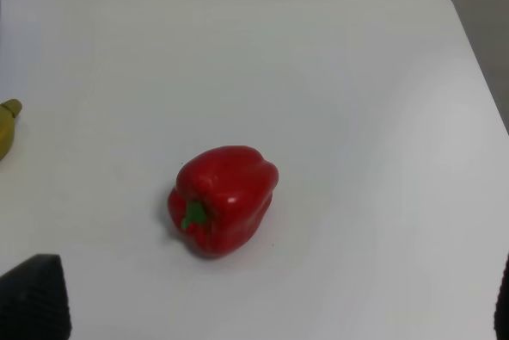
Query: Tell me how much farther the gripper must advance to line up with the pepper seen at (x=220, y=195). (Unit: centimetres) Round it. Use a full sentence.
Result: The approach depth from the fingertips to the pepper seen at (x=220, y=195) is about 24 cm.
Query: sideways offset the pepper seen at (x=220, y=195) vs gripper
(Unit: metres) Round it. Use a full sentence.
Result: The side-to-side move that centers the gripper on the pepper seen at (x=220, y=195) is 0.04 m left.
